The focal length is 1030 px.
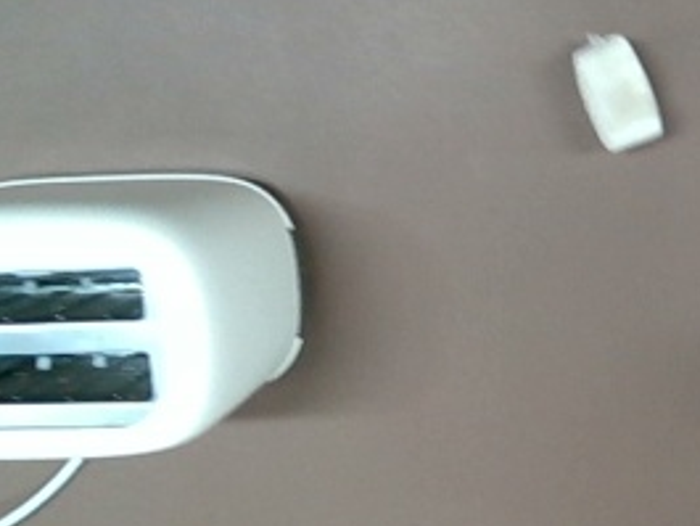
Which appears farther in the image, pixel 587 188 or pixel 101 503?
pixel 101 503

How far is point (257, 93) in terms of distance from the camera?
2.181 ft

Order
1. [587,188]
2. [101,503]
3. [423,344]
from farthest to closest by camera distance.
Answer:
1. [101,503]
2. [423,344]
3. [587,188]

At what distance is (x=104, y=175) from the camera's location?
0.699 metres

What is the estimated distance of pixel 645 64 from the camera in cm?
60.5

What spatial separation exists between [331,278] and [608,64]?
22.3 cm

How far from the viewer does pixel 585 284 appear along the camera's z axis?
25.02 inches

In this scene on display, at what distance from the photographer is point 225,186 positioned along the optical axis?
26.03 inches

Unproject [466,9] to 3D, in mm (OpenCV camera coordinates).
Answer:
(71, -155, 625)

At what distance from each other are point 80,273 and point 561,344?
0.288 meters

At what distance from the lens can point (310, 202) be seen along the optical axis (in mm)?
669

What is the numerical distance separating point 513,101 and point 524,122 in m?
0.014

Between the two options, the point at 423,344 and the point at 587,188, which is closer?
the point at 587,188

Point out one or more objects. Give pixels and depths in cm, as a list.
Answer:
- bun [616, 91]: 58.9 cm

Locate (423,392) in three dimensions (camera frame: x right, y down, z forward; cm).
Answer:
(4.9, 8.5, 67.2)

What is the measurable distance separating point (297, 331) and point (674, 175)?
0.260m

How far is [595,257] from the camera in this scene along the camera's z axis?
0.631 m

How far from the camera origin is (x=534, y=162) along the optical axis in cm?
63.1
